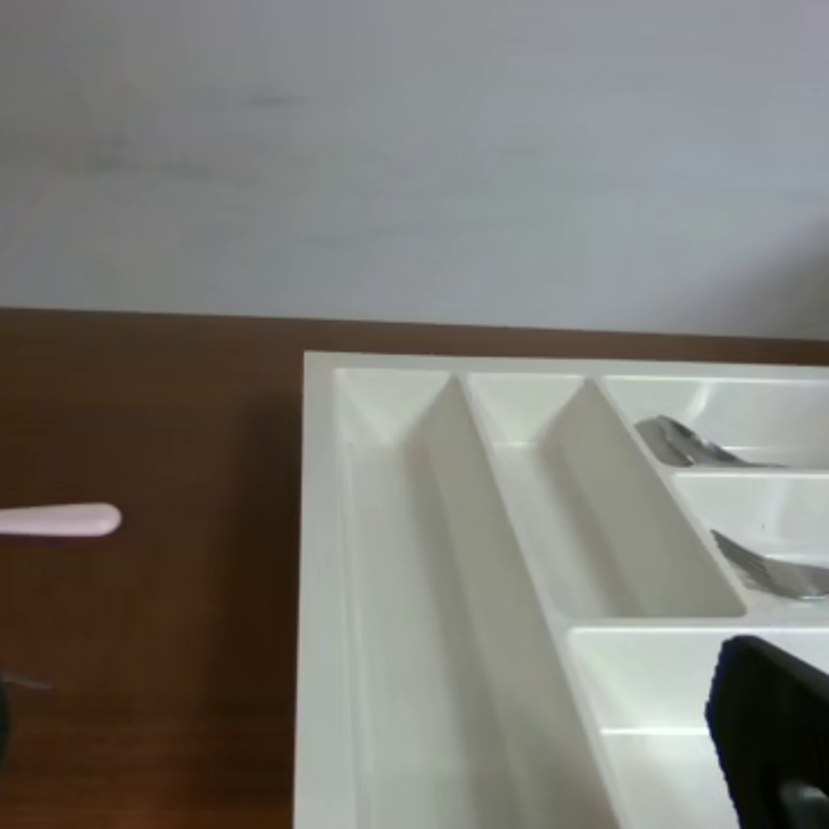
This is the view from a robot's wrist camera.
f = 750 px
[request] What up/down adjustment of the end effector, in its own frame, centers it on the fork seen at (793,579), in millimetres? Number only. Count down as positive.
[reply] 163
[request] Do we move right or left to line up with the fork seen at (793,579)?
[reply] right
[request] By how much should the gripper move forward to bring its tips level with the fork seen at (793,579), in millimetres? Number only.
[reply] 225
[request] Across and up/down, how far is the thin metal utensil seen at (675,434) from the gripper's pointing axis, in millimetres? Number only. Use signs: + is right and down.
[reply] [190, 137]
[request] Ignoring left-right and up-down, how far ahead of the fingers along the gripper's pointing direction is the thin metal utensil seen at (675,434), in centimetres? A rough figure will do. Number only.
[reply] 33
